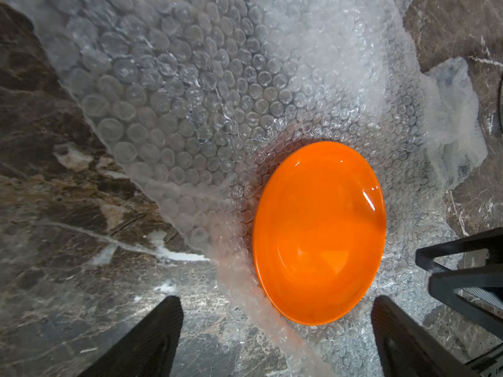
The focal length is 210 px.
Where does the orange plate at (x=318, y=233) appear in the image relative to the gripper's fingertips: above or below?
The orange plate at (x=318, y=233) appears above the gripper's fingertips in the image.
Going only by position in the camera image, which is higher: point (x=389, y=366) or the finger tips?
The finger tips are higher in the camera image.
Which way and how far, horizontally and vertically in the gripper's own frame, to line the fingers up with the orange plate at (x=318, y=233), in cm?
The gripper should go 4.2 cm to the right and 3.8 cm down.
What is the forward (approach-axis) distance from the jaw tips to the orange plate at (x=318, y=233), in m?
The orange plate at (x=318, y=233) is 0.098 m ahead.
